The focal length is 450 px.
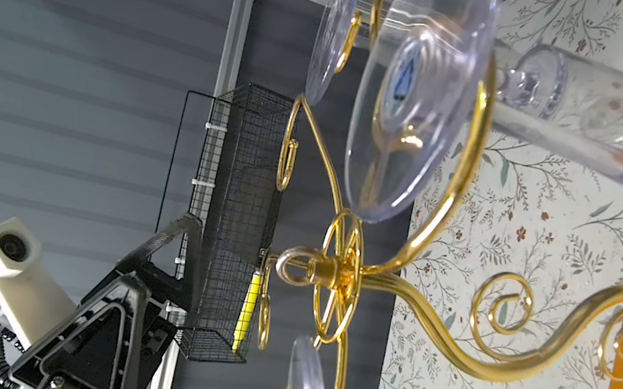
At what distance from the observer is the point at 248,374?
31.23 inches

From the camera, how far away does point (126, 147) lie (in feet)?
2.44

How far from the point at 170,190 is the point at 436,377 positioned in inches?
19.76

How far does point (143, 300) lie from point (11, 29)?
2.142 feet

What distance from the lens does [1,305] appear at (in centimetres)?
28.9

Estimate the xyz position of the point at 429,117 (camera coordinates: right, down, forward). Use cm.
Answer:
(2.7, -1.7, 10.5)

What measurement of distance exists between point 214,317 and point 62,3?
523 mm

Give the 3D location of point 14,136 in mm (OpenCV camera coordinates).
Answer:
(-451, -81, 703)

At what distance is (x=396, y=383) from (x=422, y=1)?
2.372 ft

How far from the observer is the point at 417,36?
117mm

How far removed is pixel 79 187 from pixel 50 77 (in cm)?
16.4

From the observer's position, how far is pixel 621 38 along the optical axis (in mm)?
467

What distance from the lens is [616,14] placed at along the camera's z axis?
481 mm

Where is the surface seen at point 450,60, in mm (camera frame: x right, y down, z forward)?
(31, -27, 100)

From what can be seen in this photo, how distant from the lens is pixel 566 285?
1.526ft

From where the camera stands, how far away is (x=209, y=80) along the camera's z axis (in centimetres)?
78.2

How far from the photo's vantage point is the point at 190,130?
77.2 cm
